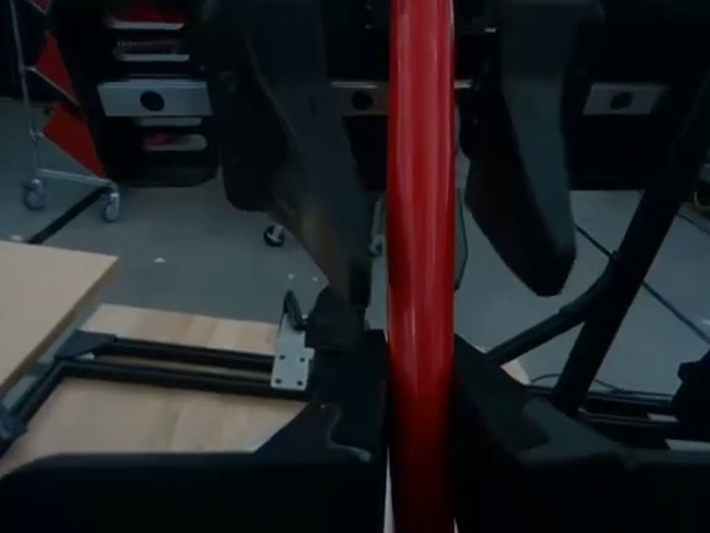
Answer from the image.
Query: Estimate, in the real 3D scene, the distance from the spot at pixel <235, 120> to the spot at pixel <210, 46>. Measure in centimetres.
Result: 2.2 cm.
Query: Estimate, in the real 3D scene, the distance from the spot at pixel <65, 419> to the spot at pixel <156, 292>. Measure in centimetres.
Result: 177.9 cm.
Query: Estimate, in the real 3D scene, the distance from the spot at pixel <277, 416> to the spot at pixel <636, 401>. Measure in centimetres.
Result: 59.7 cm.
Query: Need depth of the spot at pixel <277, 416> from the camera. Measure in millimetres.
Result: 663 mm.
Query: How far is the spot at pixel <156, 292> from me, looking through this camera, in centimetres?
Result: 228.3 cm.
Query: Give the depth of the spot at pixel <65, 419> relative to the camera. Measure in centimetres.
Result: 60.2 cm.
